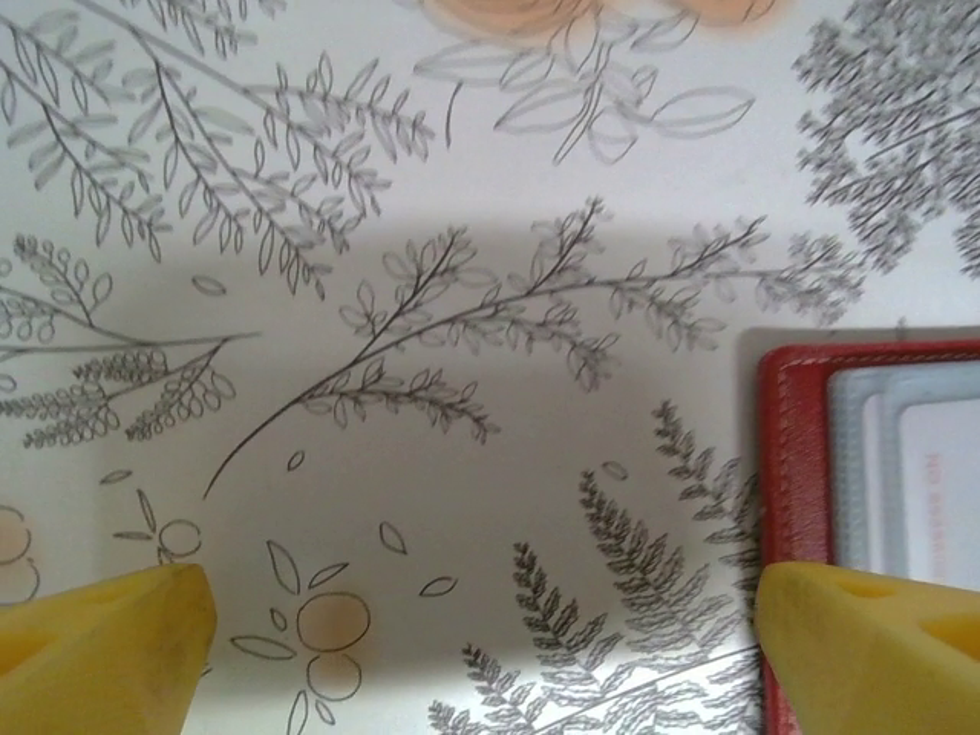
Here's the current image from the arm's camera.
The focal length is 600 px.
<question>What lateral correction lines the TCP up with the white card located at <940, 458>? (Unit: mm)</question>
<answer>right: 90</answer>
<question>What forward advance puts the fingertips level with the white card located at <940, 458>? (Unit: mm) Leave out the unit.</question>
<answer>32</answer>
<question>How big a vertical shift, in the tool frame, aims the gripper at the white card located at <940, 458>? (Unit: mm)</question>
<answer>up: 2</answer>
